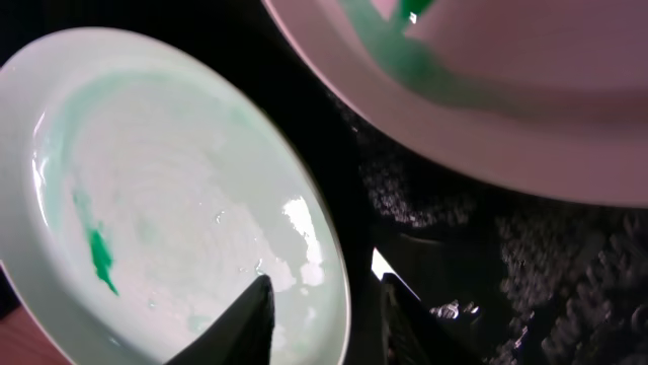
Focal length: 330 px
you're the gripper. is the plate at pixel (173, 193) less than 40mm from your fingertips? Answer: no
